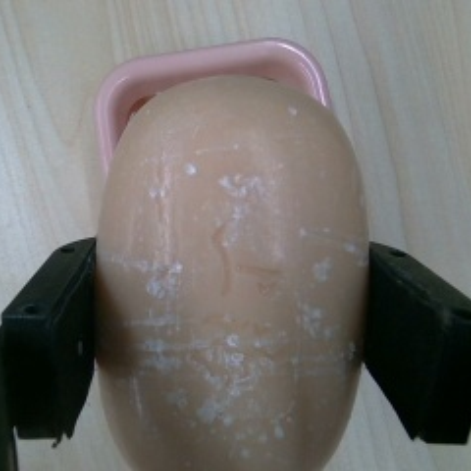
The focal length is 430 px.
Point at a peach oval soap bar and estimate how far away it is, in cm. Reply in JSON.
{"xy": [232, 275], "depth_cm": 7.0}
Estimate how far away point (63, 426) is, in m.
0.070
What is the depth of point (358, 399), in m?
0.185
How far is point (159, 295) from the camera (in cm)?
7.3
